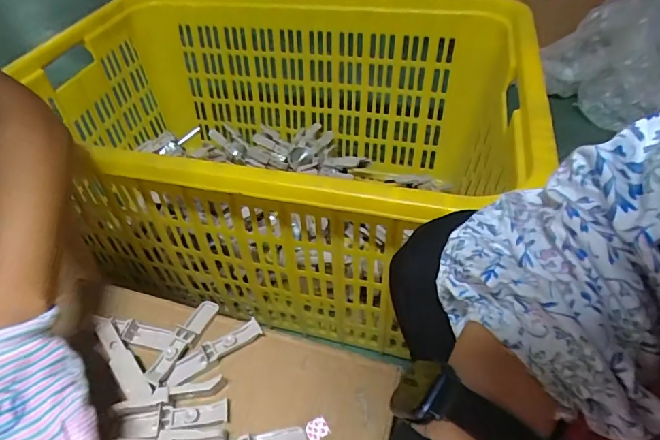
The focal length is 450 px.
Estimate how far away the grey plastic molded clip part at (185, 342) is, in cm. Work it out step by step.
Endpoints: (212, 302), (149, 383)
True size ≈ 10.0 cm
Size in pixels = sqrt((212 - 149)^2 + (383 - 302)^2) = 103 px
Depth = focal length * true size / size in pixels = 450 * 10.0 / 103 = 43.7 cm
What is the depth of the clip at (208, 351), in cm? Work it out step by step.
Endpoints: (165, 382), (259, 323)
True size ≈ 10.4 cm
Size in pixels = sqrt((259 - 165)^2 + (382 - 323)^2) = 111 px
Depth = focal length * true size / size in pixels = 450 * 10.4 / 111 = 42.2 cm
